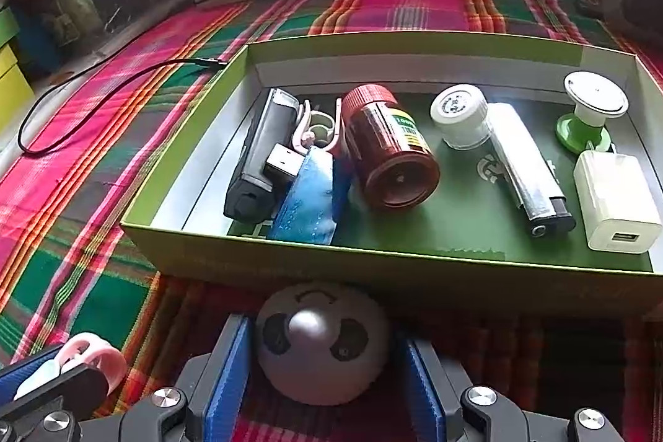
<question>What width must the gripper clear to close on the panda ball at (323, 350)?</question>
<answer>approximately 1.7 in</answer>
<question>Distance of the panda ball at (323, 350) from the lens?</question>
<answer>approximately 4.3 in</answer>
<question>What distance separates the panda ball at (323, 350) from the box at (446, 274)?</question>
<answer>approximately 1.7 in</answer>
